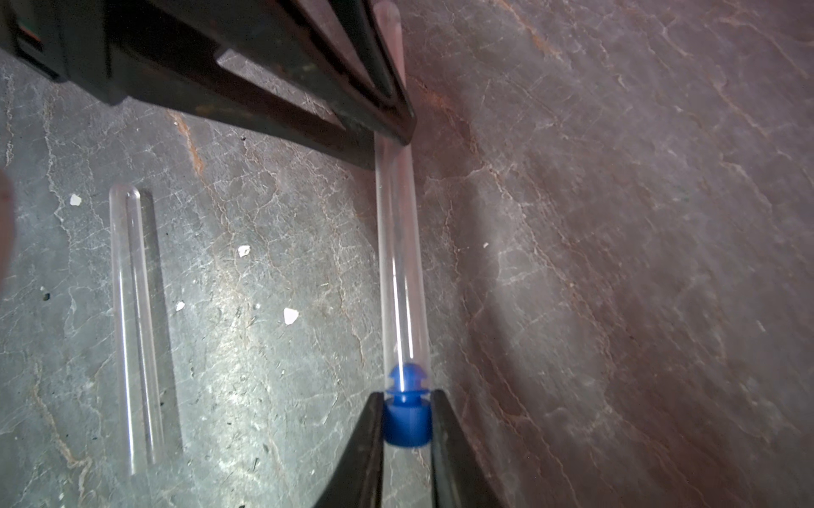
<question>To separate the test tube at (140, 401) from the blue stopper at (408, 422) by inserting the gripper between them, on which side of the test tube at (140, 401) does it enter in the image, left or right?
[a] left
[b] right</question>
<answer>b</answer>
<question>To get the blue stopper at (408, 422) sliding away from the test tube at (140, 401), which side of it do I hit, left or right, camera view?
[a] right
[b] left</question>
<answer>b</answer>
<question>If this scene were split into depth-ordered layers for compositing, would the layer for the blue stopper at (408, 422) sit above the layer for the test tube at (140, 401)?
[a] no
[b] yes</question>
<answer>b</answer>
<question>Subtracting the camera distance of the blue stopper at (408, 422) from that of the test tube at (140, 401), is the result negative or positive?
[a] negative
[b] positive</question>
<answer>b</answer>
